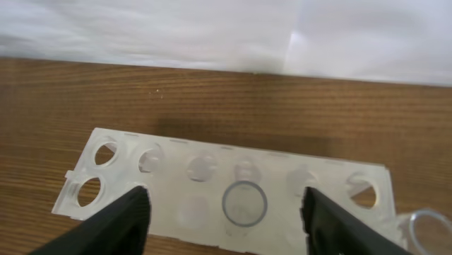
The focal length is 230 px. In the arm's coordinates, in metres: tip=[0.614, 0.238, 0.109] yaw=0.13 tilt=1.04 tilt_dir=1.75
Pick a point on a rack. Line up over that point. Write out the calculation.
Rack: at (176, 205)
Spot straight below the gripper: (229, 214)
Error right in the image ≈ -0.029 m
Error up in the image ≈ 0.004 m
Image right, in the arm's axes = (cos(yaw), sin(yaw)) = (cos(0.13), sin(0.13)) = (0.992, 0.130)
Image up, in the arm's axes = (-sin(yaw), cos(yaw)) = (-0.130, 0.992)
Move = error right × image right + error up × image up = -0.029 × (0.992, 0.130) + 0.004 × (-0.130, 0.992) = (-0.029, 0.000) m
Goal = tip + move = (0.614, 0.238) + (-0.029, 0.000) = (0.585, 0.238) m
Length of the move = √((-0.029)² + 0.000²) = 0.029 m
Lined up already (within 0.02 m)? 0.029 ≥ 0.02, so no
